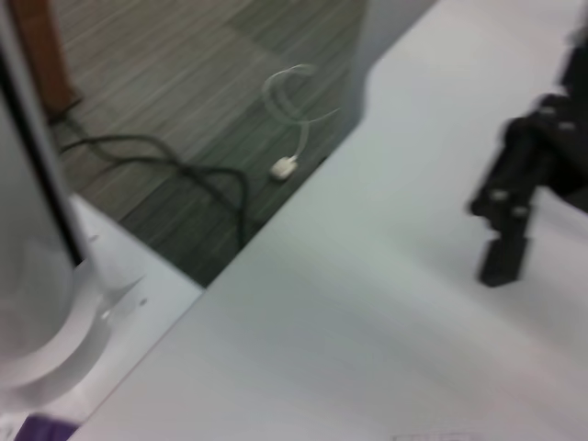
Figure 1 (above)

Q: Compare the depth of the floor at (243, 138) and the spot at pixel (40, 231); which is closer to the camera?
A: I'd say the spot at pixel (40, 231).
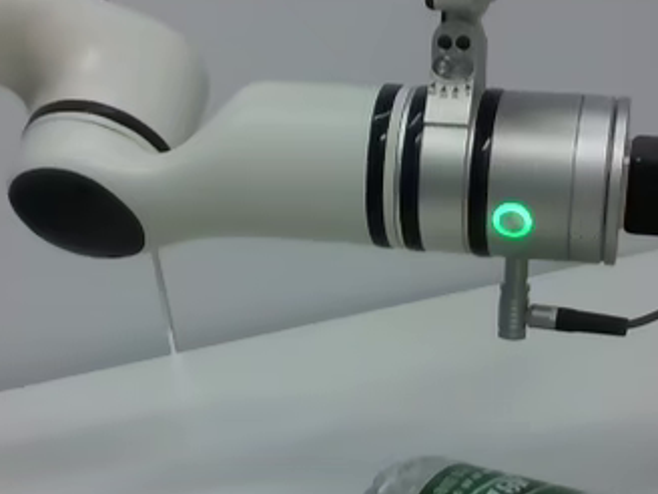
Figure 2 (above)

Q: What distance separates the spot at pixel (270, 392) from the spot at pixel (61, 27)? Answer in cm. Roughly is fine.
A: Approximately 32 centimetres.
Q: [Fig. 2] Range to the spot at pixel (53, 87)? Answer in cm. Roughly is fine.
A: About 45 centimetres.
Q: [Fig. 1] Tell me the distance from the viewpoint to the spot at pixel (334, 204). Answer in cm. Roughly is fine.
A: Its depth is about 36 centimetres.
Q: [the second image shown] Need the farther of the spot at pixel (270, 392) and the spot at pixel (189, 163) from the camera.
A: The spot at pixel (270, 392) lies farther out.
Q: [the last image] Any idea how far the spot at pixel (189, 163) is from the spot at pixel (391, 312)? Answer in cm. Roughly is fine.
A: About 44 centimetres, straight-line.
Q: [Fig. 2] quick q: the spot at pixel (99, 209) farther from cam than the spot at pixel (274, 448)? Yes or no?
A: No
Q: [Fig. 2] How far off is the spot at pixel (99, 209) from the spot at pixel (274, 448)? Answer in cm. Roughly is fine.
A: ~24 centimetres
